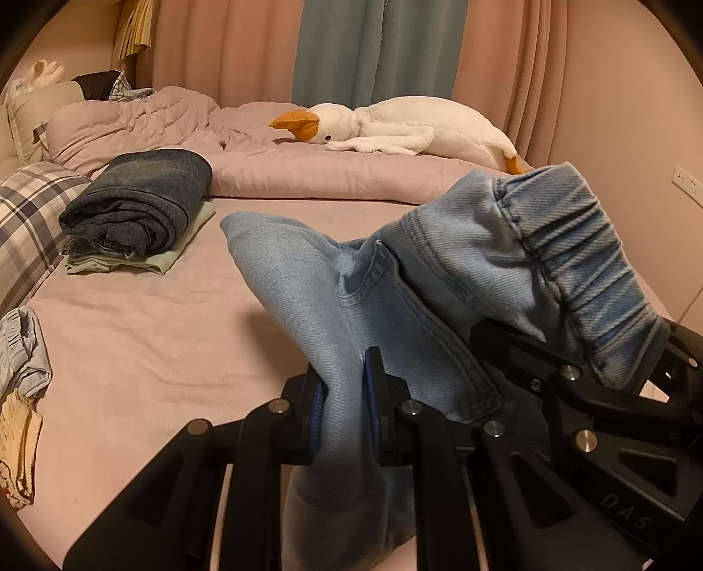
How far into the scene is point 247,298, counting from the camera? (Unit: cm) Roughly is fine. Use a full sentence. From the lens, point 247,298 is about 27cm away.
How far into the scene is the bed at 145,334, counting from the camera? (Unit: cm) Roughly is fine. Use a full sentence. From the lens, the bed at 145,334 is about 20cm away.
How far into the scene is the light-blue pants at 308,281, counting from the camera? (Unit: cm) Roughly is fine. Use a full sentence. From the lens, the light-blue pants at 308,281 is about 12cm away.
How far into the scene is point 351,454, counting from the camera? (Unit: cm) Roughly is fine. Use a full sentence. From the lens, point 351,454 is about 8cm away.
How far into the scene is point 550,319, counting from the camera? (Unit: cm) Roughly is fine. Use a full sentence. From the lens, point 550,319 is about 9cm away.
